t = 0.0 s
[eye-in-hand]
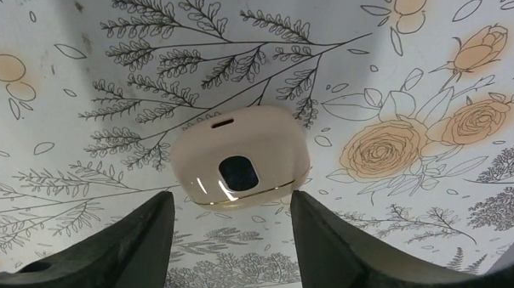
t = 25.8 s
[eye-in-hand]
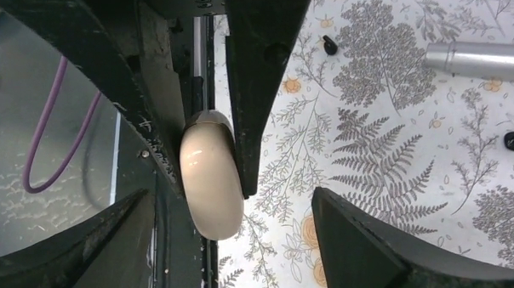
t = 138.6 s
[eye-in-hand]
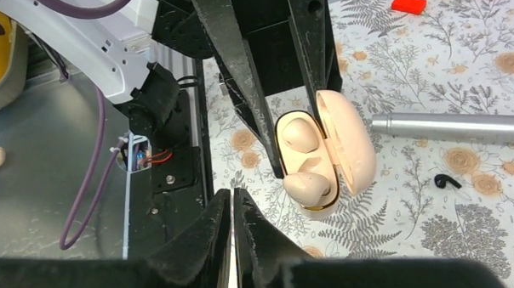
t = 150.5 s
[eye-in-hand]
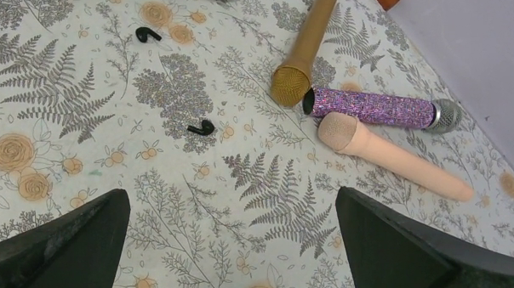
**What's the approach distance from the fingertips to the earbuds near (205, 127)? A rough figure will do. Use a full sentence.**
In the gripper's forward direction, the gap from the tips to the earbuds near (205, 127) measures 21 cm.

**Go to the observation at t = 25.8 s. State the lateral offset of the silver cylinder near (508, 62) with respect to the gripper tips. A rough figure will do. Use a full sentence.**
To be in line with the silver cylinder near (508, 62), the fingertips should slide 26 cm to the right.

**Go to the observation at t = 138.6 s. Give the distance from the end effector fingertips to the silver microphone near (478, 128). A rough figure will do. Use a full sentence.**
The distance separating the silver microphone near (478, 128) from the fingertips is 44 cm.

